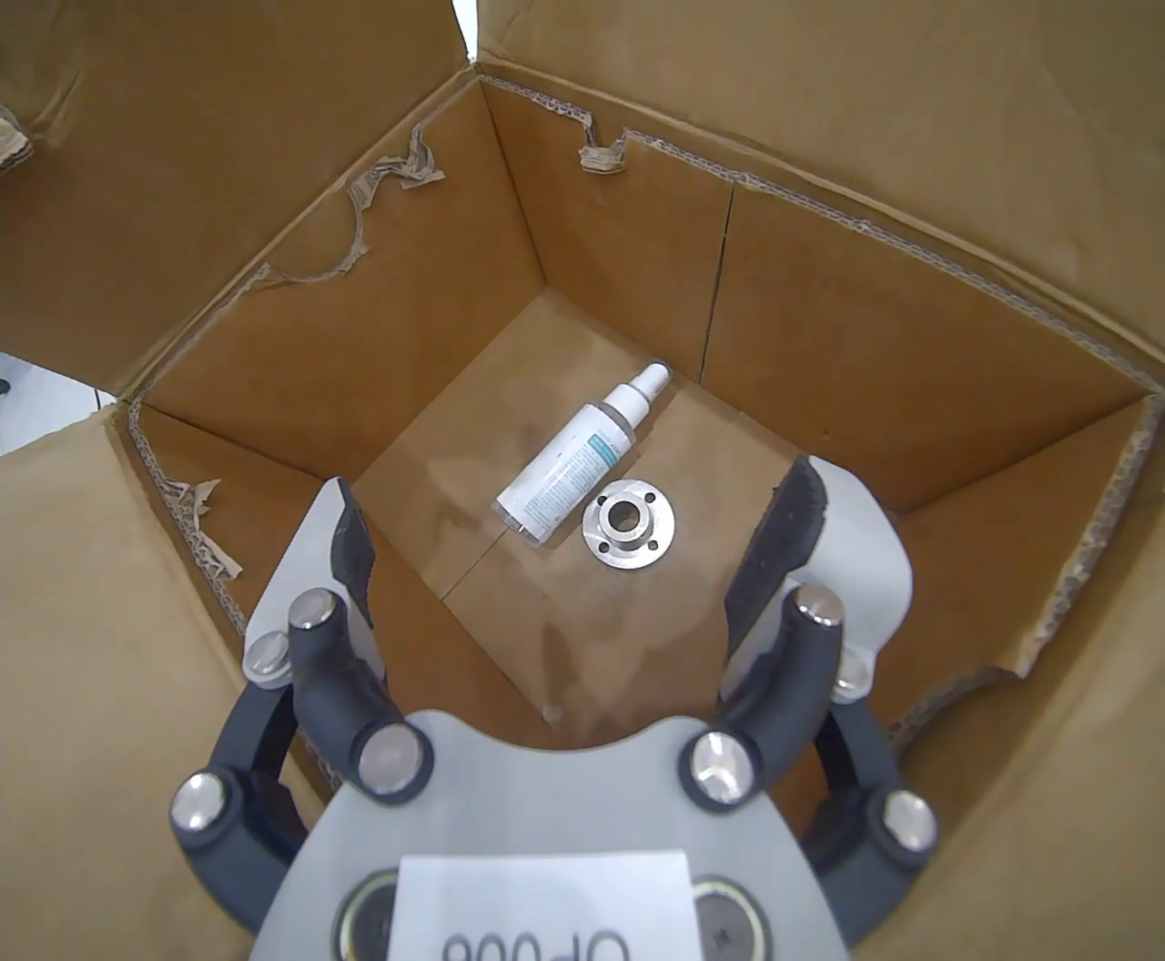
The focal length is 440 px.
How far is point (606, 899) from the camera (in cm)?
4.6
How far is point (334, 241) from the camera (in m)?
0.209
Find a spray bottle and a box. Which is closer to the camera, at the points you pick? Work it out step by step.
Spray bottle: pixel (574, 460), depth ≈ 25.9 cm
Box: pixel (909, 300), depth ≈ 13.9 cm
Depths: 13.9 < 25.9
Closer: box
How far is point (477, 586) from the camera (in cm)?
28.4
